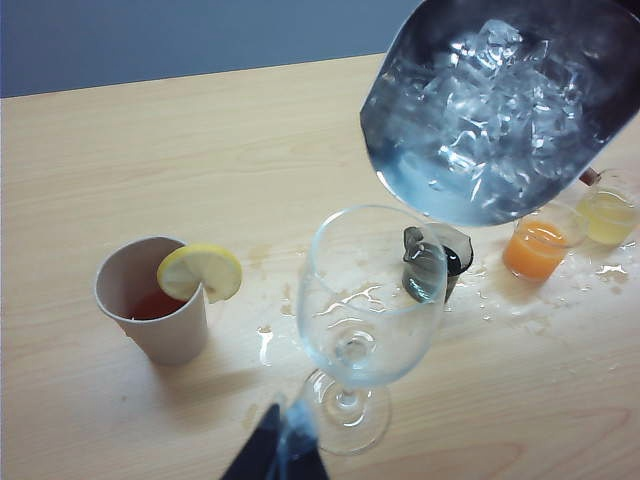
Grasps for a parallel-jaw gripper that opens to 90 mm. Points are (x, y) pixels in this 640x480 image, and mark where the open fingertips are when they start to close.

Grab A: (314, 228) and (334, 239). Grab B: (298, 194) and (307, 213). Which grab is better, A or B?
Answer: A

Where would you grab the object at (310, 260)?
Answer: [[311, 229], [335, 240]]

